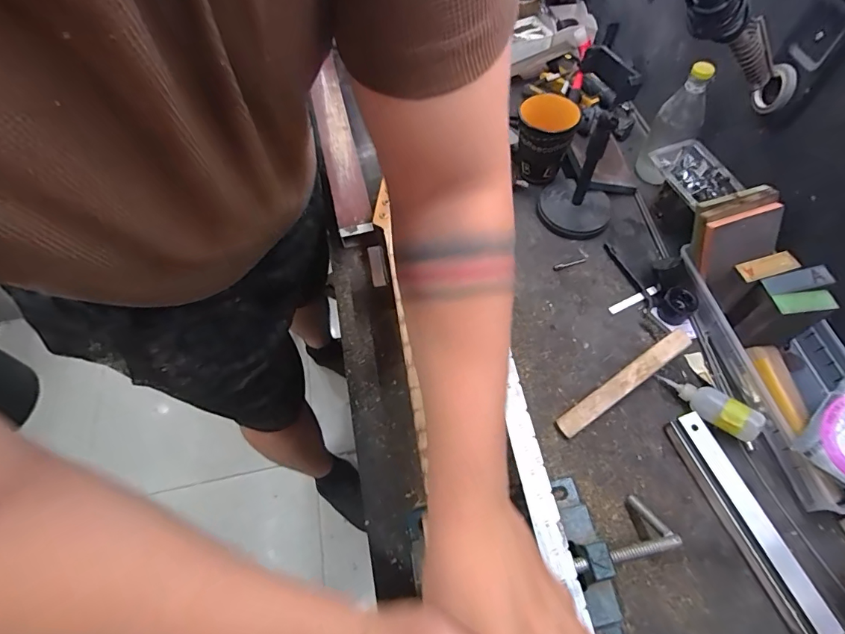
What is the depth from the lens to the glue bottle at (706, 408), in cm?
50.8
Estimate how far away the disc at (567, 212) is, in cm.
66.5
